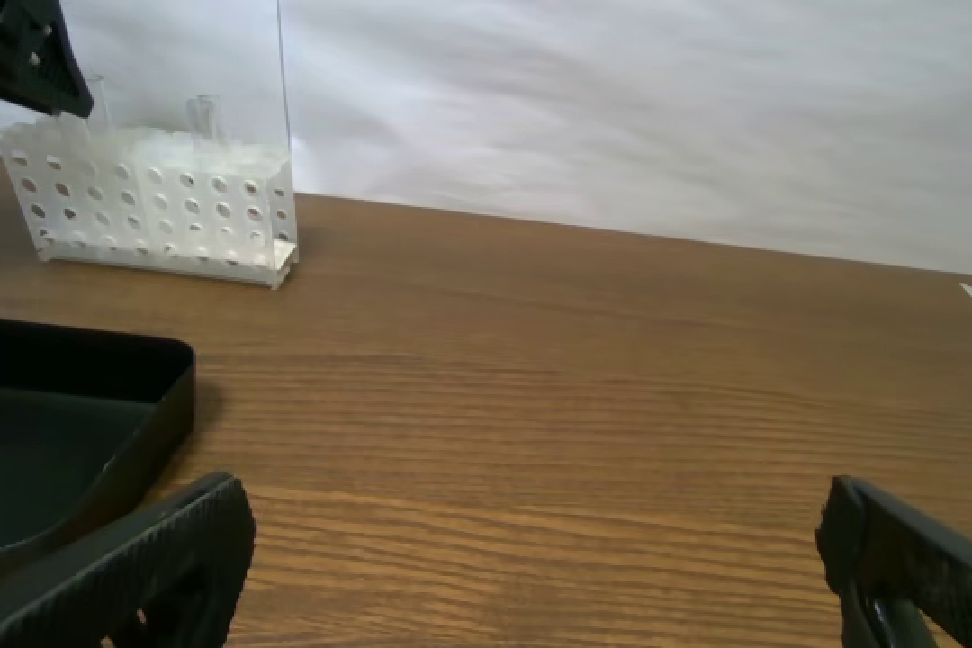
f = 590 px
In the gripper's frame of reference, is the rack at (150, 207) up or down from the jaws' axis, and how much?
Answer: Down by 48 millimetres
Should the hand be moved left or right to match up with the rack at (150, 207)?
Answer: Left
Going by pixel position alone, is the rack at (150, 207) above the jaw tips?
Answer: Yes
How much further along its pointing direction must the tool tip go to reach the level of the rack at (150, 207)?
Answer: 332 millimetres
